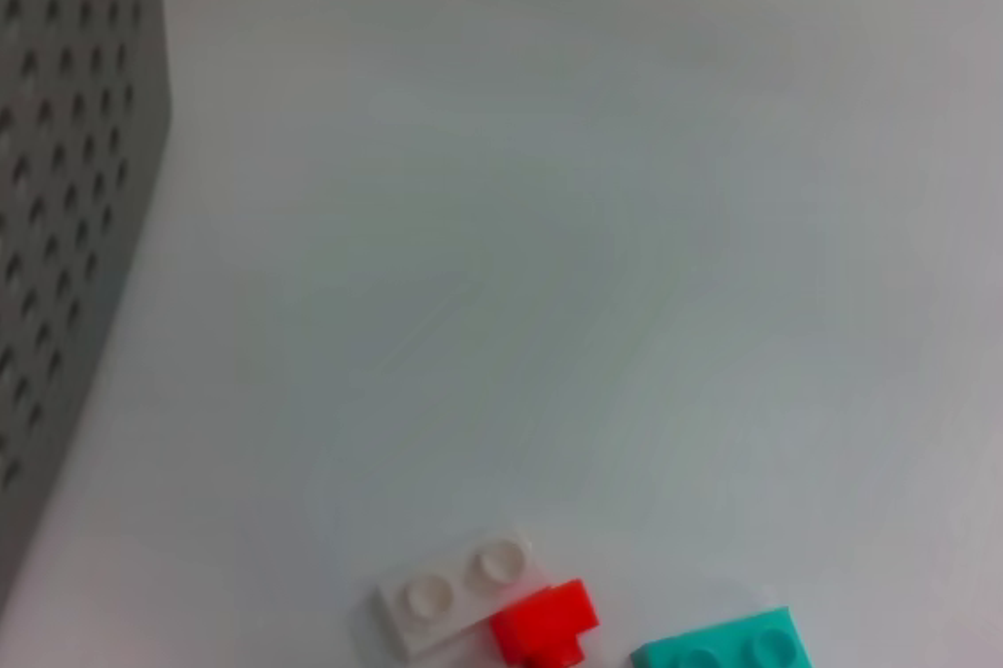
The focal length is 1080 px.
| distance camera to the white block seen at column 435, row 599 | 19.9 centimeters |
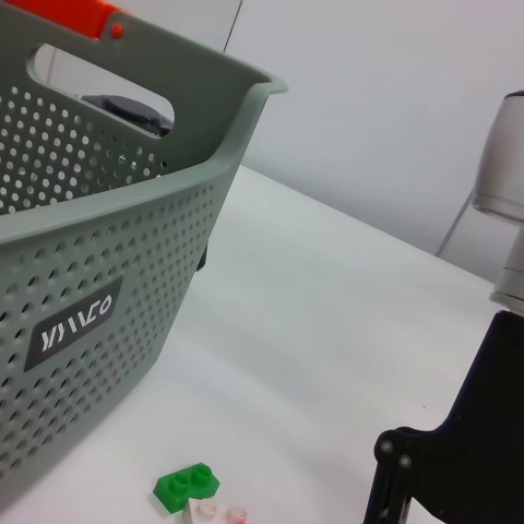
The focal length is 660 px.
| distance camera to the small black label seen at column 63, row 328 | 24.6 centimeters |
